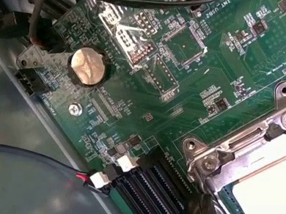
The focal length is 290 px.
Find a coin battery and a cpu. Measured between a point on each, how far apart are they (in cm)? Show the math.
Coin battery: pixel (87, 66), depth ≈ 15.5 cm
Cpu: pixel (285, 194), depth ≈ 14.8 cm
Difference across the image ≈ 12.4 cm
Depth difference = 15.5 - 14.8 = 0.7 cm
Distance = √(difference across the image² + depth difference²) = √(12.4² + 0.7²) = 12.4 cm
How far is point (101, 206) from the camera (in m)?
0.175
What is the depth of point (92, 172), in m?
0.164
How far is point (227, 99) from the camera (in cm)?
14.9
